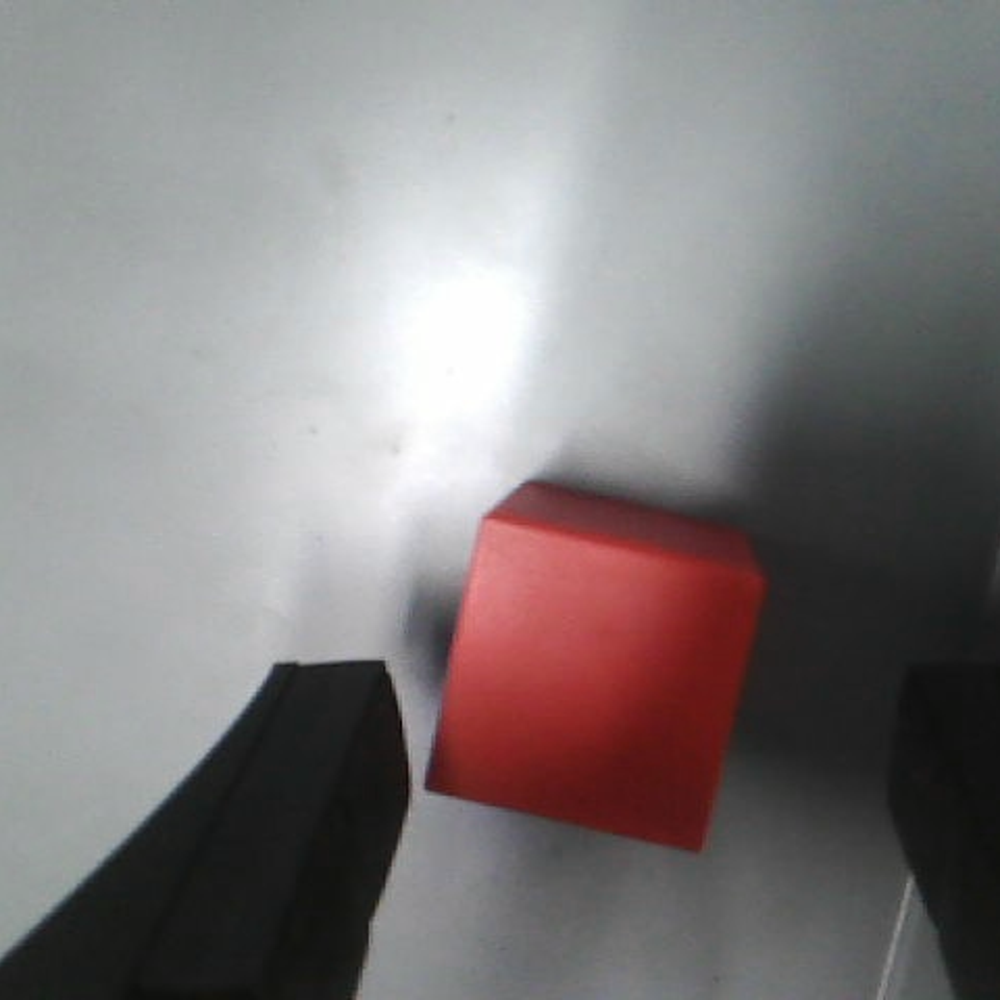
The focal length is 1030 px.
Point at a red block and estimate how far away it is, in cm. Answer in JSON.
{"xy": [609, 619], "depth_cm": 12.7}
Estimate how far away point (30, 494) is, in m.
0.168
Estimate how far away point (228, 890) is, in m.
0.079
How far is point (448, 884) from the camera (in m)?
0.173
